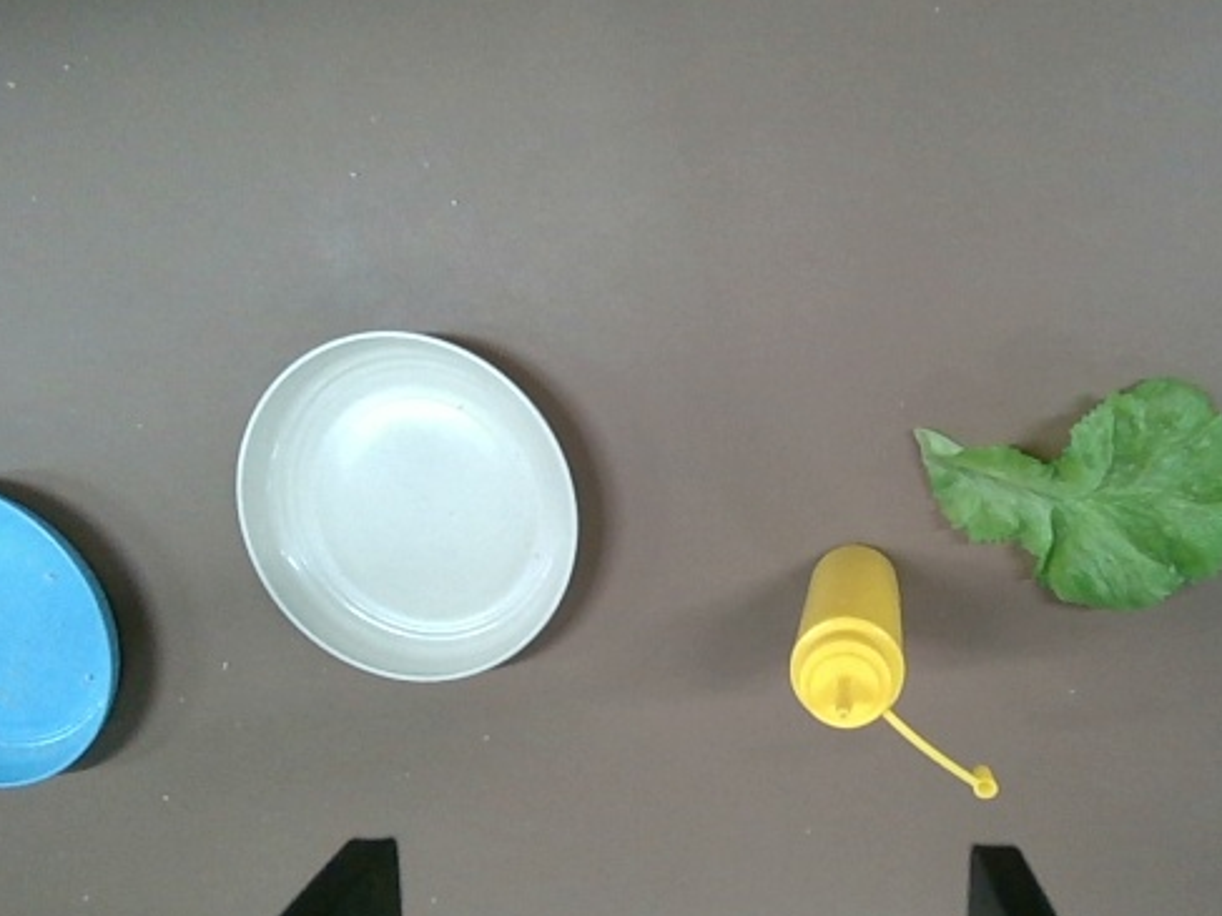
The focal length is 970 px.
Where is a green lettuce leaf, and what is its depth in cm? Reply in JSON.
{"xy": [1102, 498], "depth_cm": 49.7}
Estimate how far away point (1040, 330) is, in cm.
49.3
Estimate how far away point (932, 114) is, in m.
0.477
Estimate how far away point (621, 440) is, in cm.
53.4
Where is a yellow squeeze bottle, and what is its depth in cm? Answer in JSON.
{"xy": [849, 636], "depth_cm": 39.7}
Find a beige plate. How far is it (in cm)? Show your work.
Location: (405, 508)
Edges: (407, 332), (407, 681)
Size in pixels = 681 - 332 = 349 px
True size ≈ 19.9 cm
Depth = focal length · true size / size in pixels = 970 · 19.9 / 349 = 55.3 cm
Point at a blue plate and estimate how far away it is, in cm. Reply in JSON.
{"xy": [11, 636], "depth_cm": 59.3}
